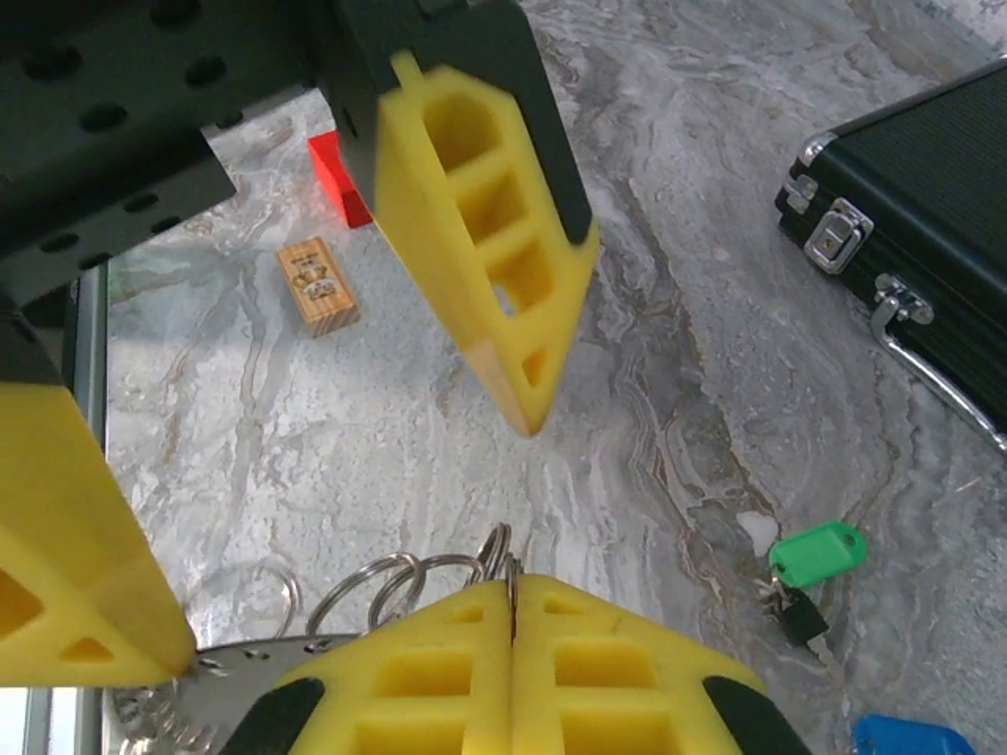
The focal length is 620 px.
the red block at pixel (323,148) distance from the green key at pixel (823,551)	360 mm
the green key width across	22 mm
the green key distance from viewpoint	283 mm
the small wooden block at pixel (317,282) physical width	29 mm
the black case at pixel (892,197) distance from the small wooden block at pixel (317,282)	316 mm
